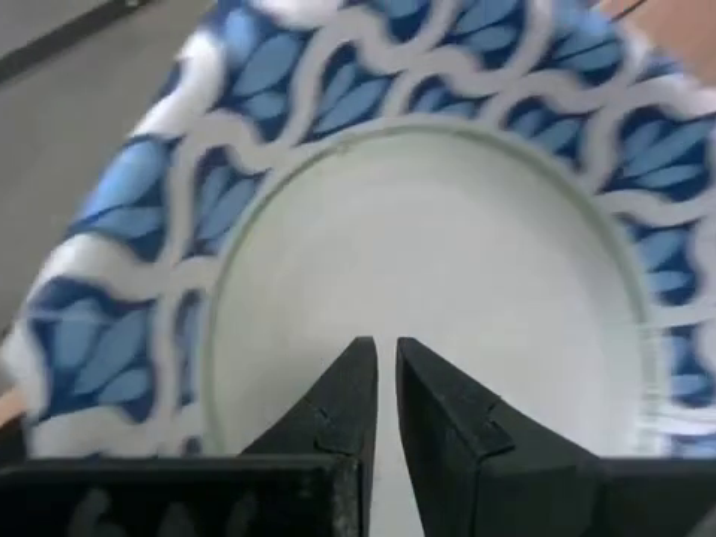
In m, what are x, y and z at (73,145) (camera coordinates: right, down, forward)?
(-0.750, -0.324, 1.242)

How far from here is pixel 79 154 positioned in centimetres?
123.6

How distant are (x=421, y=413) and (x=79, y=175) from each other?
4.538 ft

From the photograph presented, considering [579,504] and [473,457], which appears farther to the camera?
[473,457]

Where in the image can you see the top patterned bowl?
[352,300]

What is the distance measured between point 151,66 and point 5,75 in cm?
40.8

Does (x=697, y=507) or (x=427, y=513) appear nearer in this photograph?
(x=697, y=507)

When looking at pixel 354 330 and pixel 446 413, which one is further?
pixel 354 330

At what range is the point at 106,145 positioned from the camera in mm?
1242

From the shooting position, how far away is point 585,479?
38 millimetres

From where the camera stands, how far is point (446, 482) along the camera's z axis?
69mm

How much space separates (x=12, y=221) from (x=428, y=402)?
56.72 inches

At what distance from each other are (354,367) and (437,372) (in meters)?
0.015

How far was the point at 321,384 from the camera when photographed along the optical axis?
79 millimetres

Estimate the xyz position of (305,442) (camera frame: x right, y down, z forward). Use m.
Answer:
(-0.007, 0.022, 0.061)

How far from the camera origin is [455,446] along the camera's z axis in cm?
6.4

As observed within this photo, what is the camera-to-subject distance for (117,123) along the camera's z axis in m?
1.256

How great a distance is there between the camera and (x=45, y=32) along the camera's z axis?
4.321ft
